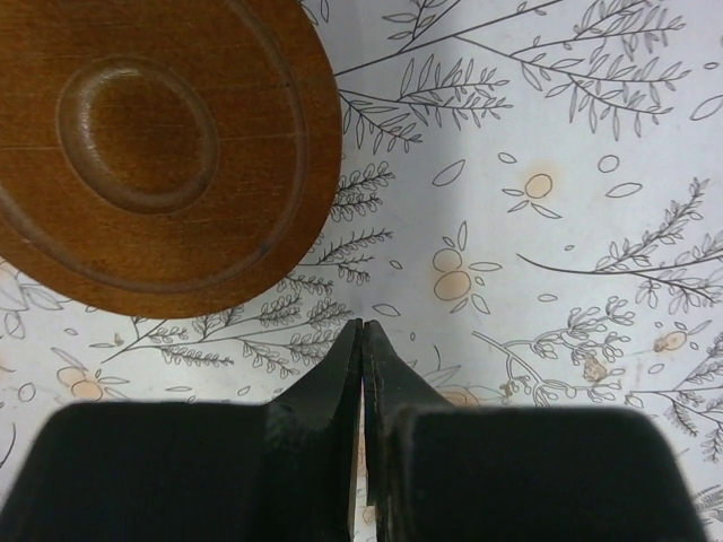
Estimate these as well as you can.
3D dist the surface at 447,43 to the surface at 407,172 (m) = 0.04
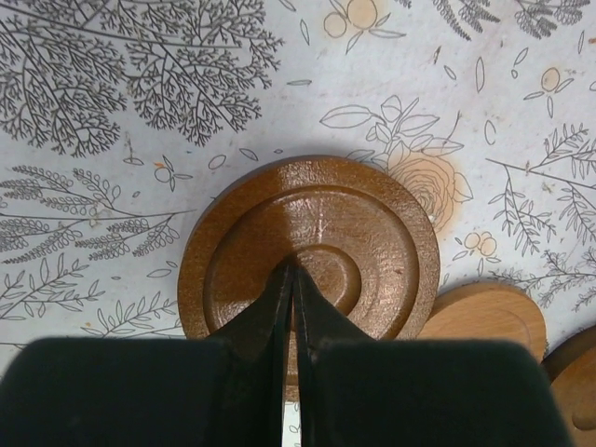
3D dist the surface at 345,115 to the surface at 249,423 (m) = 0.12
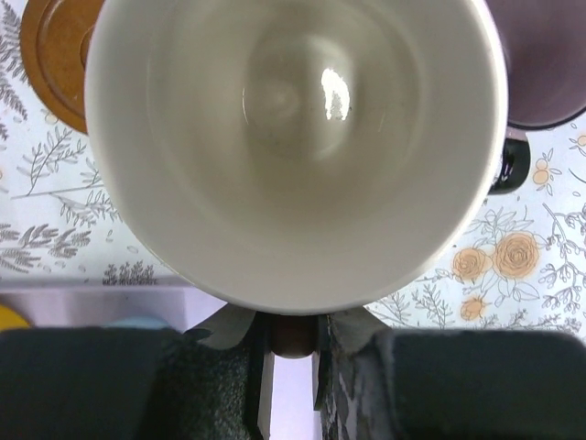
3D dist the surface at 131,31 to the surface at 493,295 (m) = 0.31
